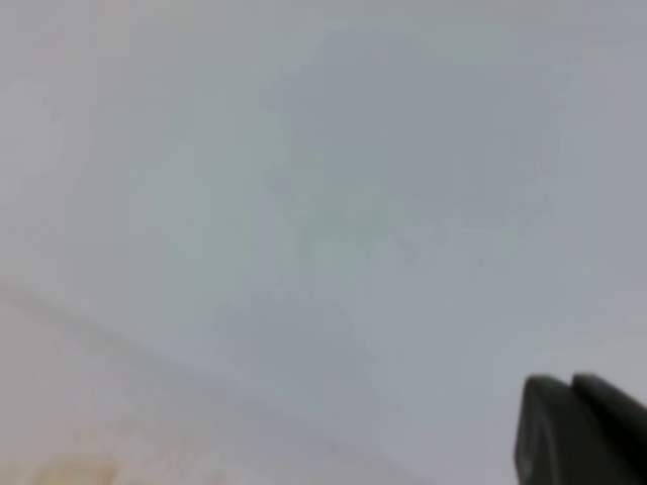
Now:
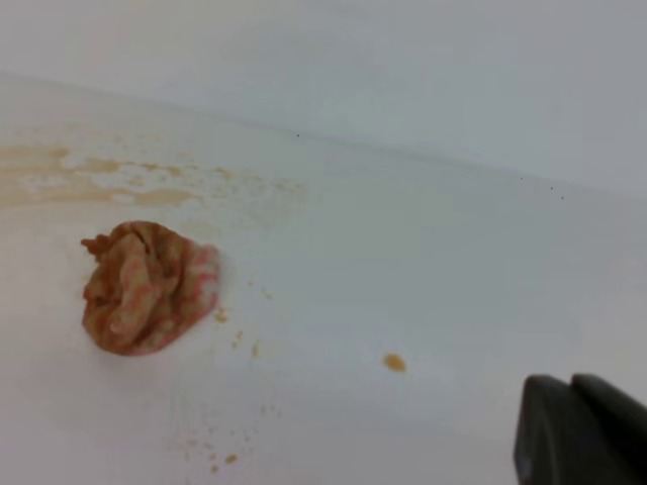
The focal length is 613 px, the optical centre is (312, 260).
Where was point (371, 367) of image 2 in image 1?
out of view
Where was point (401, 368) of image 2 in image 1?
out of view
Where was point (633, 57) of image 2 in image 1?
out of view
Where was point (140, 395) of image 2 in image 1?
out of view
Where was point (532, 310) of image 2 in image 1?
out of view
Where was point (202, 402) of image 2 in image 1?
out of view
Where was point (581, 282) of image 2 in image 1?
out of view
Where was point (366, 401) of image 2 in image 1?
out of view
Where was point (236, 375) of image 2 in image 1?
out of view
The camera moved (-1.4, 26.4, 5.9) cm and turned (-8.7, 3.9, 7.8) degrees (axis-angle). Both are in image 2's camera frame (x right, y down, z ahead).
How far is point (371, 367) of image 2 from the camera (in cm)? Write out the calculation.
Match in image 1: out of view, so can't triangulate
Depth by eye ≈ 35.4 cm
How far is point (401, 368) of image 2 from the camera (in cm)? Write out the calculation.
Match in image 1: out of view, so can't triangulate
Depth by eye ≈ 35.7 cm
